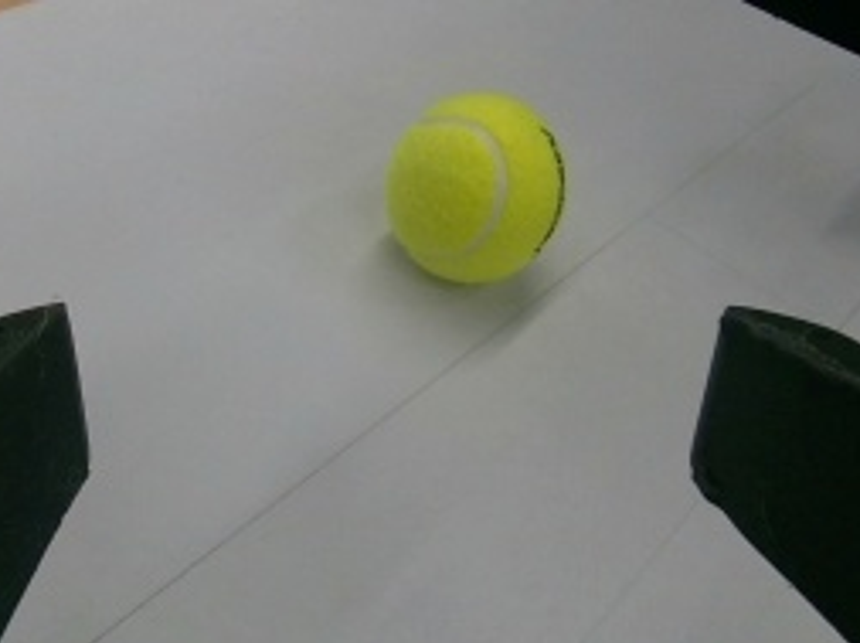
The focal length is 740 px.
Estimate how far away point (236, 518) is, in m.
0.216
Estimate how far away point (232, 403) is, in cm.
24.1
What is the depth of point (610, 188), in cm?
34.3
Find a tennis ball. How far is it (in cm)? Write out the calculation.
Position in the image: (477, 175)
Edge pixels: (475, 93), (475, 280)
Size in pixels = 280 - 93 = 187 px
Physical size ~ 6.3 cm
Distance = focal length * physical size / size in pixels = 740 * 6.3 / 187 = 24.9 cm
